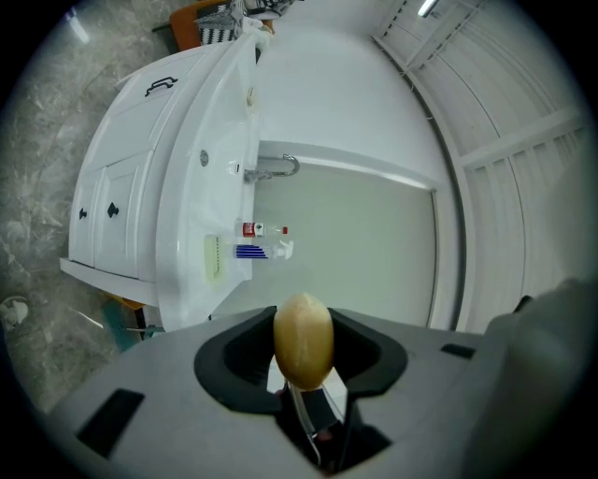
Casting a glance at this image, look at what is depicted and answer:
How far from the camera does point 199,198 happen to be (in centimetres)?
46.9

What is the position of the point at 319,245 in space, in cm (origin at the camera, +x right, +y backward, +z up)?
(14.0, -94.0, -4.7)

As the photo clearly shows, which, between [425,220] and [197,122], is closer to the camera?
[197,122]

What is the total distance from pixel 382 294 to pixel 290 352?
1.22 m

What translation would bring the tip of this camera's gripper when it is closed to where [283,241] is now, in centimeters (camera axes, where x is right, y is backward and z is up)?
(-7.0, -48.2, 4.0)

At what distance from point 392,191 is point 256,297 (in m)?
1.38

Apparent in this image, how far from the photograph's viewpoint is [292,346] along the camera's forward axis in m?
0.07

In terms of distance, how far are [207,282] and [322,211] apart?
80.9 cm

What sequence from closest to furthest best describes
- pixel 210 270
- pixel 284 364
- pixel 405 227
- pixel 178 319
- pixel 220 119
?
pixel 284 364 < pixel 178 319 < pixel 210 270 < pixel 220 119 < pixel 405 227

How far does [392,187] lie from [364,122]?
23.82 inches

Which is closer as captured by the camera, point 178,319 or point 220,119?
point 178,319

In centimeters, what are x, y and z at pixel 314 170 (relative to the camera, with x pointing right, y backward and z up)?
(11.7, -95.8, 49.1)

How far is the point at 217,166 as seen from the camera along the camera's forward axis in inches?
21.25

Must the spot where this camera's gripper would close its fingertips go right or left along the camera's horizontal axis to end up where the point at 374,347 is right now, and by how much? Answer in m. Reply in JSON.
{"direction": "right", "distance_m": 0.029}

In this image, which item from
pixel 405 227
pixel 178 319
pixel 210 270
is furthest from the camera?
pixel 405 227

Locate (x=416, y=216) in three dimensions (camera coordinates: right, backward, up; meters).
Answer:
(1.129, -1.113, 0.211)

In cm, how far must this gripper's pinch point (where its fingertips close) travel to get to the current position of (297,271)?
81.7

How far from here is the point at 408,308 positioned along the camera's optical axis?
105.5 cm

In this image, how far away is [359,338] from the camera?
2.51 inches

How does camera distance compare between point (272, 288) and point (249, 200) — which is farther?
point (272, 288)

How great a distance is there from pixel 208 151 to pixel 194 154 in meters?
0.41

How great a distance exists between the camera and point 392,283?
3.375 feet

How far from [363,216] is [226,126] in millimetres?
1032

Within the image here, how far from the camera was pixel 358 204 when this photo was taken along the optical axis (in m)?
1.00

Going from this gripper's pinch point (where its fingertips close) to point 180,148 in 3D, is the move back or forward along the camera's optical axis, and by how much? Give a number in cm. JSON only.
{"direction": "forward", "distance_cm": 7.6}

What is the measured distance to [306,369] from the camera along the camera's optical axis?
6.8cm

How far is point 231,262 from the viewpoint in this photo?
52.5 centimetres
